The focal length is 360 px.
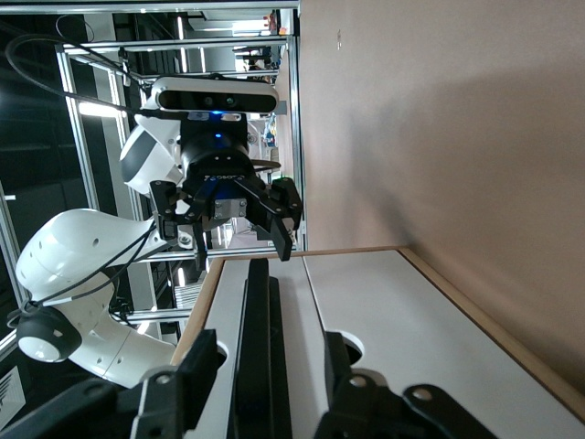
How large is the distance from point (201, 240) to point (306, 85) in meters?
0.906

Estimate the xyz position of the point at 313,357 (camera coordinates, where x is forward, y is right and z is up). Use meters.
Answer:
(0.202, 0.011, -0.078)

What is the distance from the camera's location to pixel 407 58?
0.342m

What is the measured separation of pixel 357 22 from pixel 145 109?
341 mm

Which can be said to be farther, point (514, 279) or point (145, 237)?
point (145, 237)

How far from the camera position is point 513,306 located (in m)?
0.214

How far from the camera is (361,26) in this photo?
483 mm

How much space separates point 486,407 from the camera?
16.2 cm

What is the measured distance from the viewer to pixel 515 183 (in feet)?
0.669

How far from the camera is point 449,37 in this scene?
264 mm

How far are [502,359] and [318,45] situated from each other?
0.816 m

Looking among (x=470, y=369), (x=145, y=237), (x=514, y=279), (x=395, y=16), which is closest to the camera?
(x=470, y=369)

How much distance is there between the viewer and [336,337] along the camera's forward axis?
0.148 meters

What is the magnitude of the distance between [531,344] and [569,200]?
86mm

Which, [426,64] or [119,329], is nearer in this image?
[426,64]

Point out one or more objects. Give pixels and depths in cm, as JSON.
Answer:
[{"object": "handle", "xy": [259, 320], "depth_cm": 20.2}]

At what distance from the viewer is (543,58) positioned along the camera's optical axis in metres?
0.177

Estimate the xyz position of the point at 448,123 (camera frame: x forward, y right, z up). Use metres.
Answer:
(0.274, 0.120, 0.076)
